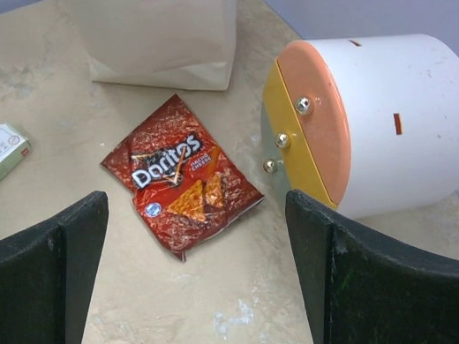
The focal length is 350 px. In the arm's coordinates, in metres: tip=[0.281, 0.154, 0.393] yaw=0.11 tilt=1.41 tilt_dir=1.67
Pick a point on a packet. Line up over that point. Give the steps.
Packet: pixel (190, 190)
Spot straight below the gripper: (186, 307)
Offset right in the image ~ 0.003 m
Offset up in the image ~ 0.166 m
Image right, in the arm's axes = (cos(yaw), sin(yaw)) = (cos(0.11), sin(0.11)) = (0.994, 0.110)
Image up, in the arm's axes = (-sin(yaw), cos(yaw)) = (-0.110, 0.994)
Move = offset right * image right + offset up * image up = 0.003 * (0.994, 0.110) + 0.166 * (-0.110, 0.994) = (-0.015, 0.165) m
Target = tip + move = (0.281, 0.154) + (-0.015, 0.165) = (0.266, 0.319) m
Distance to move = sqrt((-0.015)**2 + 0.165**2) = 0.166 m
Already lined up (within 0.02 m)? 0.166 >= 0.02, so no
